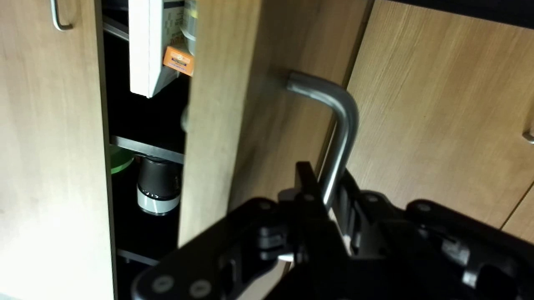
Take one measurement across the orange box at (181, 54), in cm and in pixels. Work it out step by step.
True size ≈ 4.9 cm
Edges: (176, 69), (185, 47)
Size in pixels = √((185 − 176)² + (69 − 47)²) = 24 px
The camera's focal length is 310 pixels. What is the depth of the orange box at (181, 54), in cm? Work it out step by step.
Depth = focal length × true size / size in pixels = 310 × 4.9 / 24 = 63.3 cm
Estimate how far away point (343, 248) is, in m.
0.090
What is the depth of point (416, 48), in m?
0.472
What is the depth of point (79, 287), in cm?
89.8
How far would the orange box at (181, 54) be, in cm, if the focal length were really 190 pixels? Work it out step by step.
Depth = focal length × true size / size in pixels = 190 × 4.9 / 24 = 38.8 cm
